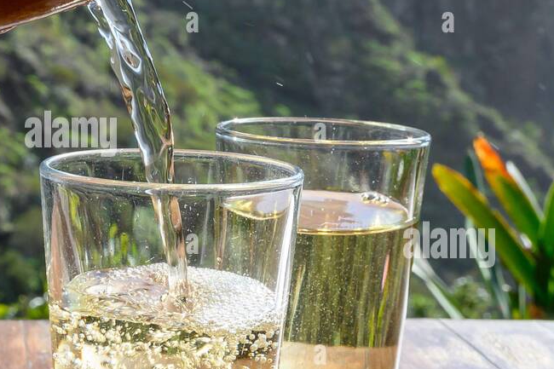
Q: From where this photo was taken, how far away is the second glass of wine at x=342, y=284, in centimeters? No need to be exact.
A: around 63 cm
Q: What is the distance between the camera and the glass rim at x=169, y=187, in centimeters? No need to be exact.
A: around 52 cm
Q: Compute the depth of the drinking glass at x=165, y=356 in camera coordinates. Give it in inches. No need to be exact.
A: around 21 in
